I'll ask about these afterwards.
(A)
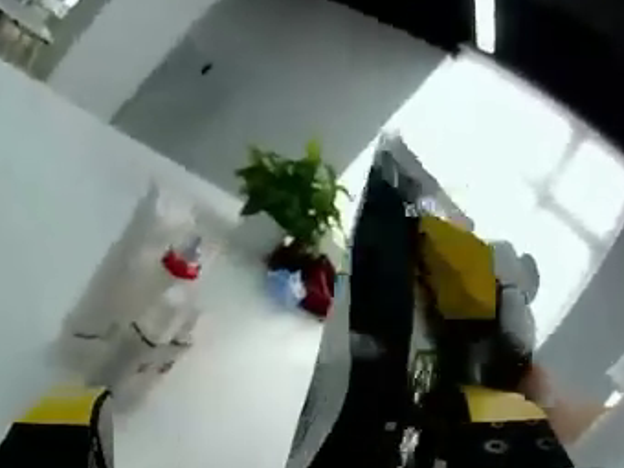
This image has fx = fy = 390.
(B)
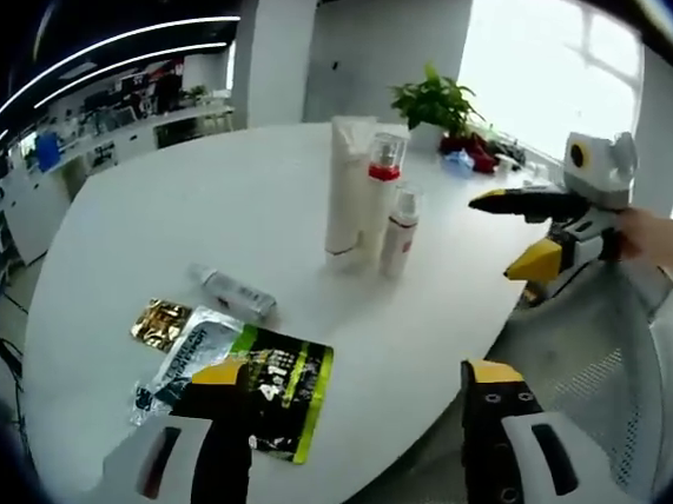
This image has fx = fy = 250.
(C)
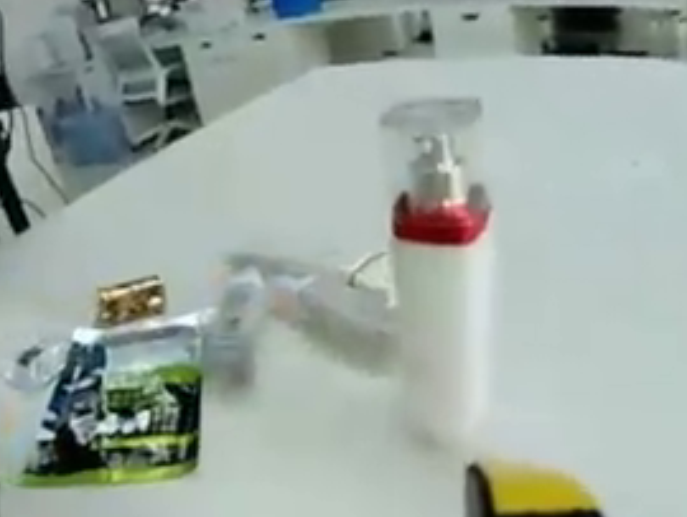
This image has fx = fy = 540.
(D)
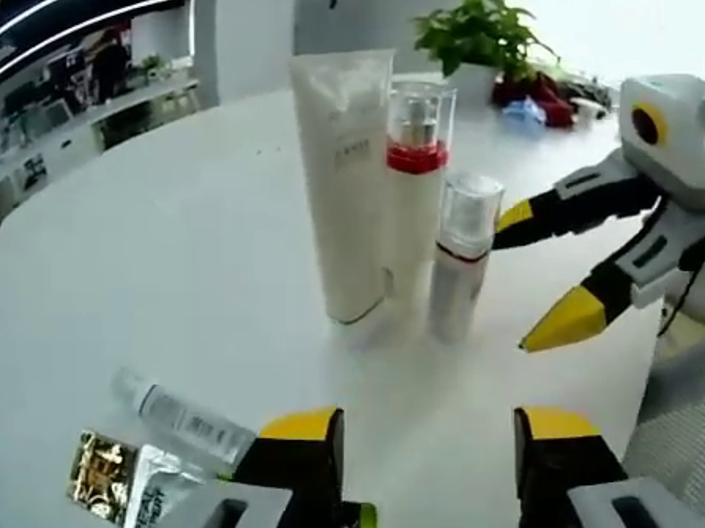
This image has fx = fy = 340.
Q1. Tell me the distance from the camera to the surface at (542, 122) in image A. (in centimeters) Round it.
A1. 228 cm from the camera.

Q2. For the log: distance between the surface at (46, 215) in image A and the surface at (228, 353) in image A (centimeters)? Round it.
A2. About 32 cm, straight-line.

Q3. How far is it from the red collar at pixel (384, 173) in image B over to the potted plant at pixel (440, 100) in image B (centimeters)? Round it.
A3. approx 83 cm

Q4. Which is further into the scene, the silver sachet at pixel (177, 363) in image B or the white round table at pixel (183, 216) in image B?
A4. The white round table is further away.

